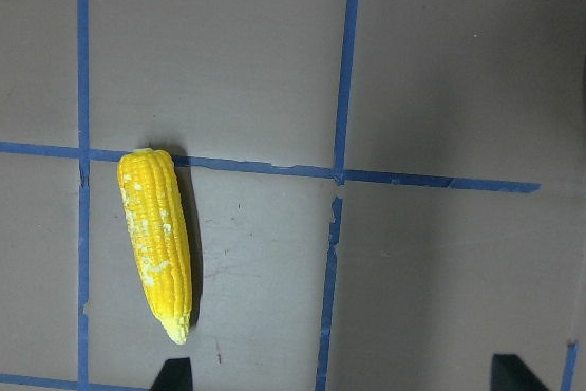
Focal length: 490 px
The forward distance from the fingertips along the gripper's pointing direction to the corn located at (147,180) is 25.3 cm.
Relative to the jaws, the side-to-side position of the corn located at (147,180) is 14.1 cm to the left.
